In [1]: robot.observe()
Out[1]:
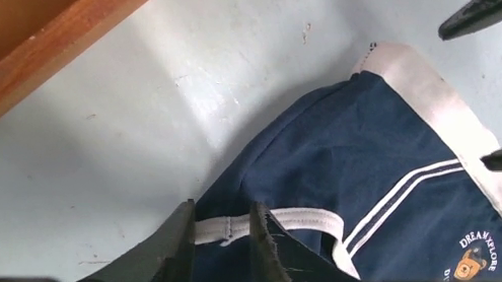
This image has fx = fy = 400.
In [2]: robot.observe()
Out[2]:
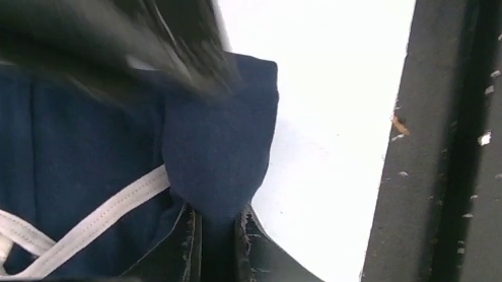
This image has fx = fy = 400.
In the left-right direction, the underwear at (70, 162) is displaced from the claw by 2.4 inches left.
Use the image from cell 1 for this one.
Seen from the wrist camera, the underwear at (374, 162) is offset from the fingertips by 2.7 inches right.
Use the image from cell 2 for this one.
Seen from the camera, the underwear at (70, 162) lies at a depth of 6.2 inches.
